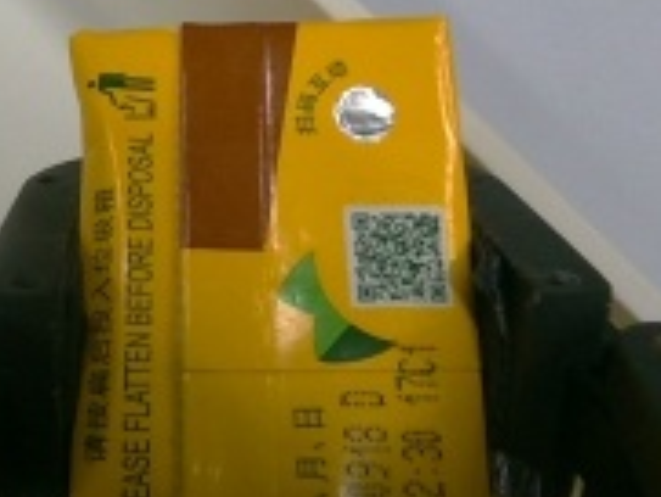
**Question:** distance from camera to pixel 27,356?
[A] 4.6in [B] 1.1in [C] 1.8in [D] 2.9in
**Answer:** D

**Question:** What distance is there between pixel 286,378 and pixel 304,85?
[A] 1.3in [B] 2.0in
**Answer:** A

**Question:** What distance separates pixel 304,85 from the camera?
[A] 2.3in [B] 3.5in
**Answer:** B

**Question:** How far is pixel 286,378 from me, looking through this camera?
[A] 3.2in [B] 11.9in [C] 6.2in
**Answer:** A

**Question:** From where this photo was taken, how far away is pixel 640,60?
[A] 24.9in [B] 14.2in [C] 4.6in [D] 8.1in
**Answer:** D

